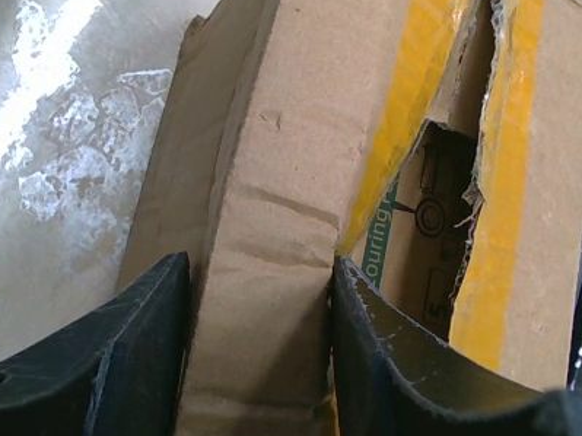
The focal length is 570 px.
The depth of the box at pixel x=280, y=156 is 13.0 centimetres.
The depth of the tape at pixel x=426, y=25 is 15.6 centimetres.
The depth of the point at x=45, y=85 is 23.5 centimetres.
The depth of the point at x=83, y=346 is 8.8 centimetres.
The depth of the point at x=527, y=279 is 16.5 centimetres.
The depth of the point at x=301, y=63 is 13.4 centimetres.
